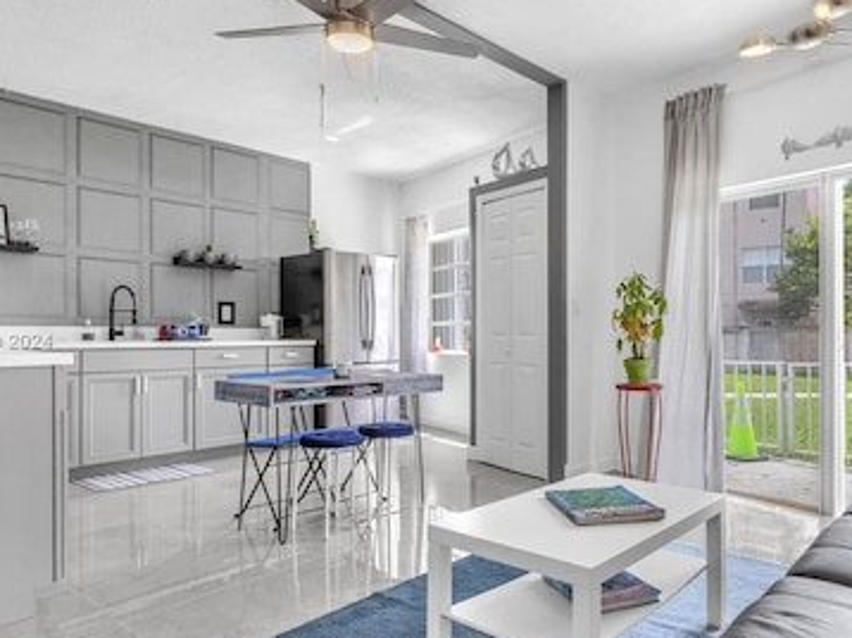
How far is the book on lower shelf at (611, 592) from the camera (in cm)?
189.5
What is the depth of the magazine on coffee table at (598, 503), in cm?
197.6
